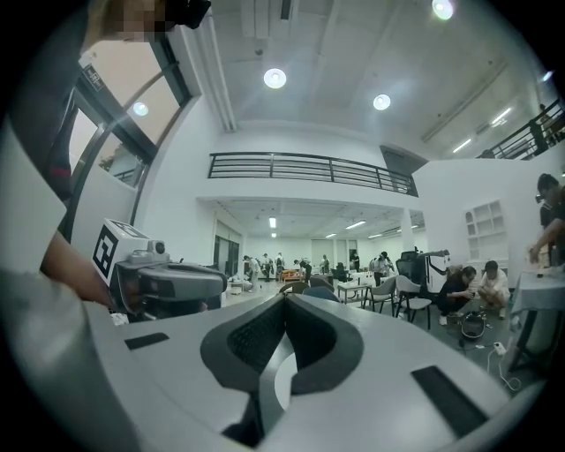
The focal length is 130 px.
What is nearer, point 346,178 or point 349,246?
point 346,178

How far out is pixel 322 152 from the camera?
3.839 metres

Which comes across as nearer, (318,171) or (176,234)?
(176,234)

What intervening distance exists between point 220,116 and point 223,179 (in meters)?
2.388

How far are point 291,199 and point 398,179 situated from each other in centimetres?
417.6

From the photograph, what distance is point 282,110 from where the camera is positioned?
3.452 metres

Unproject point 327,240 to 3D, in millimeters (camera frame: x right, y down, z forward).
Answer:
(2141, 594, 6622)

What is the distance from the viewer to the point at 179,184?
7.374 ft

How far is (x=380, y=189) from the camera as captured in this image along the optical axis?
3345 millimetres

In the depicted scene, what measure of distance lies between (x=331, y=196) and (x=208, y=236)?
3628 millimetres

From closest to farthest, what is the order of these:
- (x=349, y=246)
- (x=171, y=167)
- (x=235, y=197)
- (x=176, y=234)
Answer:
(x=171, y=167) < (x=176, y=234) < (x=235, y=197) < (x=349, y=246)

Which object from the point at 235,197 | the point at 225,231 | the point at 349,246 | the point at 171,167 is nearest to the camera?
the point at 171,167

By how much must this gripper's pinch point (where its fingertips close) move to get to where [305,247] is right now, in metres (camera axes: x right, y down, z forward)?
(0.998, 0.877, 6.442)

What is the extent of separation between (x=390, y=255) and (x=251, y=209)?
7.735 meters

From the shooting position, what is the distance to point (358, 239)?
660.5 cm

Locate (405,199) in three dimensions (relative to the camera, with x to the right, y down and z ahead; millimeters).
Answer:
(3817, -927, 3373)

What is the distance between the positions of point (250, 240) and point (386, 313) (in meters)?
5.898

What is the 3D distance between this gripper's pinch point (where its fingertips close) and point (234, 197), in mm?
3251

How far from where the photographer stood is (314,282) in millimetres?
2121

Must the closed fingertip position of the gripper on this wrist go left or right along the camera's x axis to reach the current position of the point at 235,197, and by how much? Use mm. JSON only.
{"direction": "left", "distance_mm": 1195}

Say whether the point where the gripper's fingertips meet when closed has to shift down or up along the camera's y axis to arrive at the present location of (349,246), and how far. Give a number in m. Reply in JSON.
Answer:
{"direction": "down", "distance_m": 0.882}

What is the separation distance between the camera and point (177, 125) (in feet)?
5.867

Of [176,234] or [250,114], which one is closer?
[176,234]

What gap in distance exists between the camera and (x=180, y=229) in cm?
238.4

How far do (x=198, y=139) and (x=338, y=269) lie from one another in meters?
7.142

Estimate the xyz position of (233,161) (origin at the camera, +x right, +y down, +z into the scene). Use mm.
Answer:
(-1474, -1910, 3381)

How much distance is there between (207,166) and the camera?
324.2 centimetres
